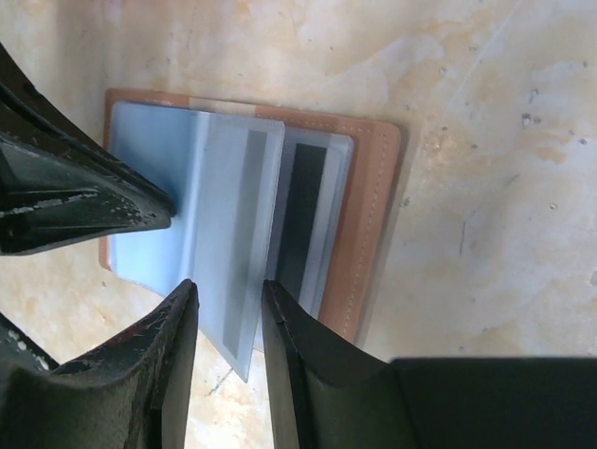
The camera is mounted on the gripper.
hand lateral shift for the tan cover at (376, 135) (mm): 52 right
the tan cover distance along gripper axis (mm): 40
